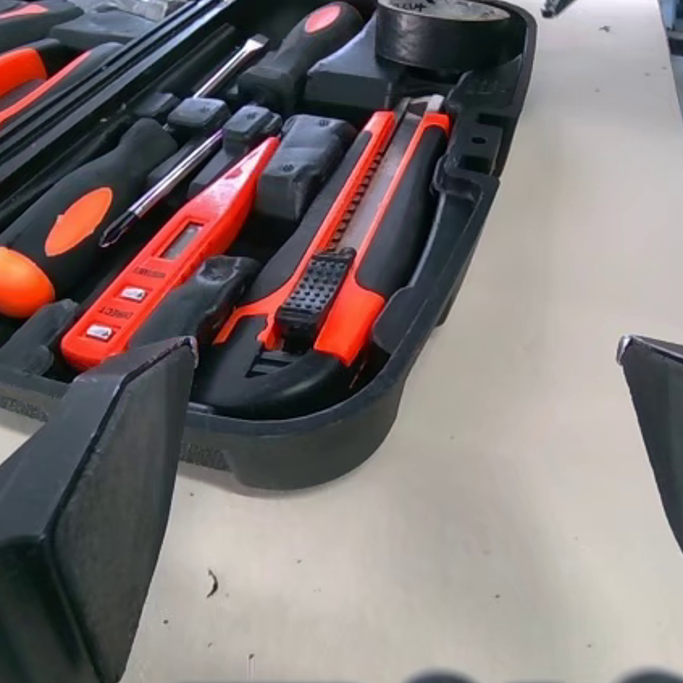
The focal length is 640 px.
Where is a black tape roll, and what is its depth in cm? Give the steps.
Position in the image: (446, 34)
Endpoints: (377, 30), (502, 37)
Size in the image = sqrt((502 - 377)**2 + (37 - 30)**2) = 125 px
Physical size ~ 4.8 cm
Distance from the camera = focal length * physical size / size in the image = 640 * 4.8 / 125 = 24.6 cm
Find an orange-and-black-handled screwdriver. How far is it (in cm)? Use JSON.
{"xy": [205, 226], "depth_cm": 18.4}
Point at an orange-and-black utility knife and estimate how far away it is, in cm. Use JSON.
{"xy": [284, 357], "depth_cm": 15.3}
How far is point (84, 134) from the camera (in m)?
0.220
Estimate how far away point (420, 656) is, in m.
0.119
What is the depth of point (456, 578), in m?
0.129
